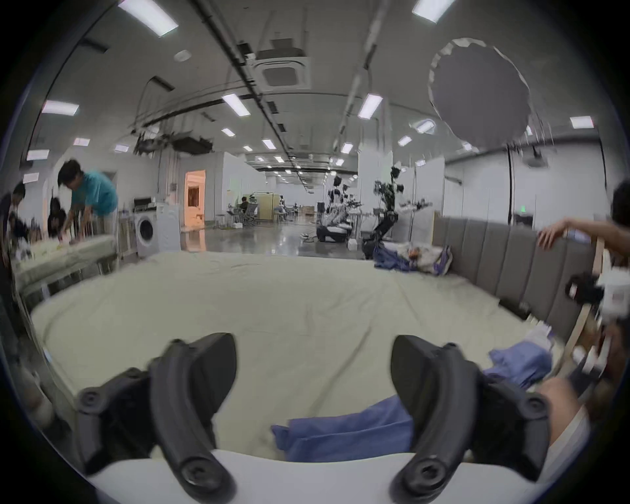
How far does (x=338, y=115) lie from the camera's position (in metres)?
5.963

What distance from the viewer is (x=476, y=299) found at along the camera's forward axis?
0.622 metres

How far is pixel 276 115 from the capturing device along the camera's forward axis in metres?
6.287

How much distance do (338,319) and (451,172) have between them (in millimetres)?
10054

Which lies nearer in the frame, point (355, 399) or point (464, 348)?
point (355, 399)

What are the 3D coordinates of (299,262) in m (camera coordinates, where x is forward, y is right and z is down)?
(1.080, -0.091, 0.055)

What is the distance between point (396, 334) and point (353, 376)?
0.205 metres

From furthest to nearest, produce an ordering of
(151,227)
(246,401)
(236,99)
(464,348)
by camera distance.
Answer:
1. (236,99)
2. (151,227)
3. (464,348)
4. (246,401)

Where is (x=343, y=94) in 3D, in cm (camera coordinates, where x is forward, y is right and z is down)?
(505.4, 102.5, -565.2)

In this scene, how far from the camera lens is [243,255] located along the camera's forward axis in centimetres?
116.9

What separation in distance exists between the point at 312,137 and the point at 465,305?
8.379 m

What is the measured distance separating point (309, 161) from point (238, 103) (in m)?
4.550

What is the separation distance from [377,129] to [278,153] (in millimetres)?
4273

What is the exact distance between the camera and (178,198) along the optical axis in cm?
613.3

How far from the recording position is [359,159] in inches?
227.30

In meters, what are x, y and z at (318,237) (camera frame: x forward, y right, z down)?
(4.383, 0.088, -0.365)

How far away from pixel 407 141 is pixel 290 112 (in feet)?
16.503

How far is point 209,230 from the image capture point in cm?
555.4

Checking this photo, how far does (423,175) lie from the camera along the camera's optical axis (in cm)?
284.2

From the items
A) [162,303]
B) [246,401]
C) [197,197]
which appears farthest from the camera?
[197,197]

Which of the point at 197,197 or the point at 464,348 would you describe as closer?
the point at 464,348

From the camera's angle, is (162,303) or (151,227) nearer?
(162,303)

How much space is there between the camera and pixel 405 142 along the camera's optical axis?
6.540 metres
